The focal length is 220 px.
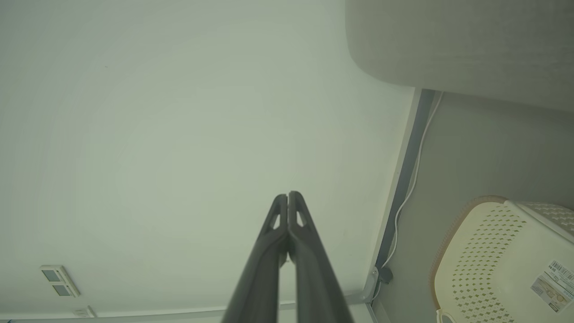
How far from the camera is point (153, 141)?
63.0 cm

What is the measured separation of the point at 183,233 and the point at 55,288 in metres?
0.594

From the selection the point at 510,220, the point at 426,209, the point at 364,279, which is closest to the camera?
the point at 510,220

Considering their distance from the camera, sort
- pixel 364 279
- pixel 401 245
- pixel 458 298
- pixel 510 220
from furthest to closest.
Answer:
pixel 364 279 → pixel 401 245 → pixel 458 298 → pixel 510 220

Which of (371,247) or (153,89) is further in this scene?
(371,247)

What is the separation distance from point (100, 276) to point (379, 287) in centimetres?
117.5

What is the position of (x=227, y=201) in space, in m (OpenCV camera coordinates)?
(-0.196, 0.080, 0.751)

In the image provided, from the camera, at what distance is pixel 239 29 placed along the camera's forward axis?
0.539m

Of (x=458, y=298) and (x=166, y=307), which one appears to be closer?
(x=458, y=298)

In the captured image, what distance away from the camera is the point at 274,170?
0.721m

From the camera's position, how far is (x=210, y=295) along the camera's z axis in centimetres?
94.2

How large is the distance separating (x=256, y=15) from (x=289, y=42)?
0.323 feet

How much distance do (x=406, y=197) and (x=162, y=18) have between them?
35.65 inches

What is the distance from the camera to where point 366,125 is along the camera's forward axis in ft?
2.261

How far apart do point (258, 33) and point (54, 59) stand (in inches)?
19.72

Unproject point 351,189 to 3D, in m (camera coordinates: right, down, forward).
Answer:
(0.238, 0.044, 0.790)

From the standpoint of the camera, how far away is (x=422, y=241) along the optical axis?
728mm

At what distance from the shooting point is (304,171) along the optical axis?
735 mm

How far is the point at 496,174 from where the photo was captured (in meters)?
0.471

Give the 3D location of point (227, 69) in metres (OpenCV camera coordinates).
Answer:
(-0.150, -0.283, 0.575)

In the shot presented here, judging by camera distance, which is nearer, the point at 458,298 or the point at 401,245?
the point at 458,298

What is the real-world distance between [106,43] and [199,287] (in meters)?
0.880

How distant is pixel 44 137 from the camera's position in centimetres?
57.9
